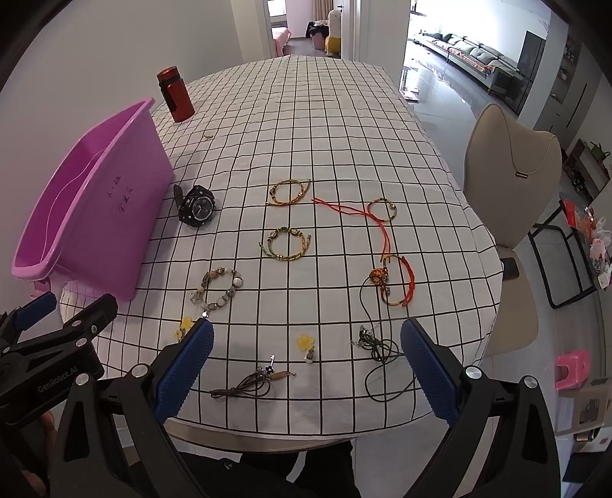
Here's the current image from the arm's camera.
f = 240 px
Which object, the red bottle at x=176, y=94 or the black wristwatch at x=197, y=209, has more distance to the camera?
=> The red bottle.
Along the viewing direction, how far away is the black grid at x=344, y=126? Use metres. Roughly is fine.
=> 0.47 metres.
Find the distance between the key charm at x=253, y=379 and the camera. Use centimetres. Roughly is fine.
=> 26 centimetres.
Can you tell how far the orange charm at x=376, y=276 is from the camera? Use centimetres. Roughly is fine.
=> 30 centimetres.
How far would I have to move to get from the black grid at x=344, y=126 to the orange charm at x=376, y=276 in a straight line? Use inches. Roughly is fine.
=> 14 inches.
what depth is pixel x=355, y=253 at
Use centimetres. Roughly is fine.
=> 33 centimetres.
